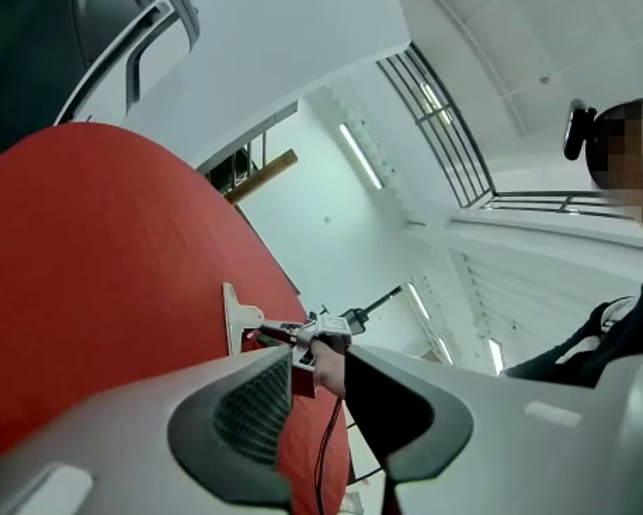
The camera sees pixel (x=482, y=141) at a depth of 409.1 centimetres.
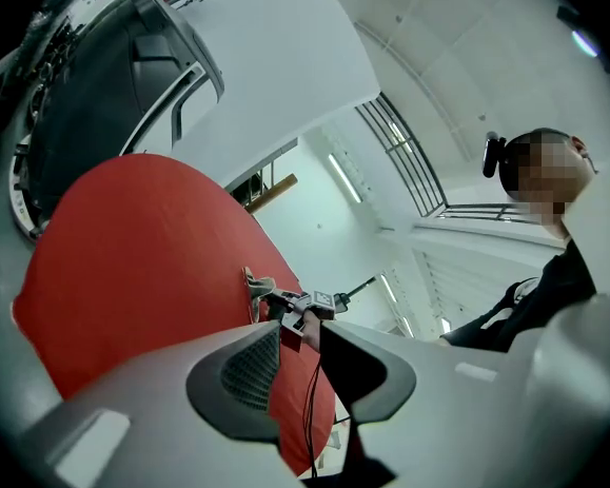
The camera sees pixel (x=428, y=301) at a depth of 295.1 centimetres.
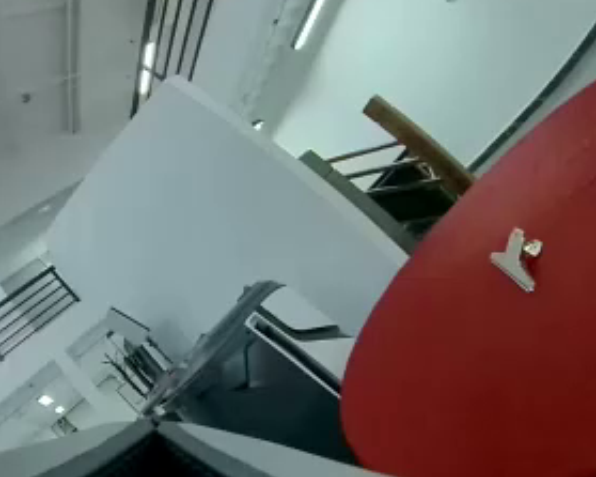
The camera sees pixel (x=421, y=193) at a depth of 291.7 centimetres.
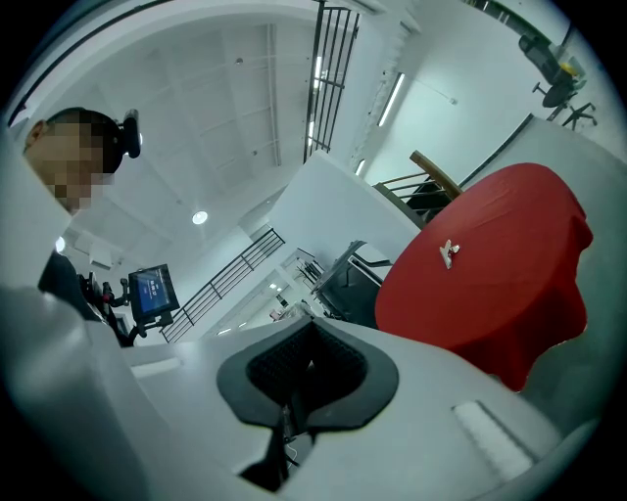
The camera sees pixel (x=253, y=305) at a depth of 552.5 centimetres.
